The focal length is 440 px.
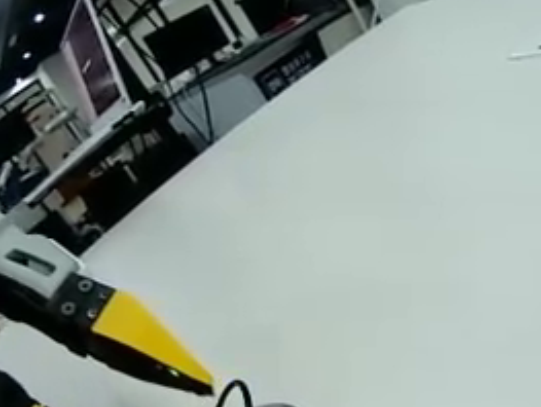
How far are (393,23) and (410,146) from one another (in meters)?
0.658

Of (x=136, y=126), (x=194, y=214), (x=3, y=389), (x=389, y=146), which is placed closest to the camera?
(x=3, y=389)

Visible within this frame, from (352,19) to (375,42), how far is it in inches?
70.85

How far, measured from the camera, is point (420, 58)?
519 mm

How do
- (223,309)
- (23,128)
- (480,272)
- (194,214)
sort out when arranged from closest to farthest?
(480,272), (223,309), (194,214), (23,128)

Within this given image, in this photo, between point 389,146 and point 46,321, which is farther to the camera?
point 389,146

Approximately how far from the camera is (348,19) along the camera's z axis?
2.348m

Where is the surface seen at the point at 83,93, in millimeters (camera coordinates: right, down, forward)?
(-414, -253, 892)

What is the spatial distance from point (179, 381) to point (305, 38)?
2.274m

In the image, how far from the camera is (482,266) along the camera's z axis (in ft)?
0.584

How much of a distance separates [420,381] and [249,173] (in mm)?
341

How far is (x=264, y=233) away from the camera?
32.3cm

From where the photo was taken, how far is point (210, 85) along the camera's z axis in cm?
216.2

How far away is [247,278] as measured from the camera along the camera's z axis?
0.277 metres

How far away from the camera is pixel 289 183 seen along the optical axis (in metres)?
0.383

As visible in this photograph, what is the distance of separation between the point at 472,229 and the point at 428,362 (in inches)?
3.20

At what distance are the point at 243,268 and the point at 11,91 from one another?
4913 mm

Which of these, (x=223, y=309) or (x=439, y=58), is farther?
(x=439, y=58)

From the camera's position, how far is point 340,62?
74.4 cm

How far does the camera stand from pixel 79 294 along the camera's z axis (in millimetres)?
150

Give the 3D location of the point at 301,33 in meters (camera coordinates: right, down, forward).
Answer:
(0.168, -0.878, 2.131)

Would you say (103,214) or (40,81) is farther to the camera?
(40,81)

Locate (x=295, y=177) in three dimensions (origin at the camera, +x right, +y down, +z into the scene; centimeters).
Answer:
(2.2, -2.3, 38.5)
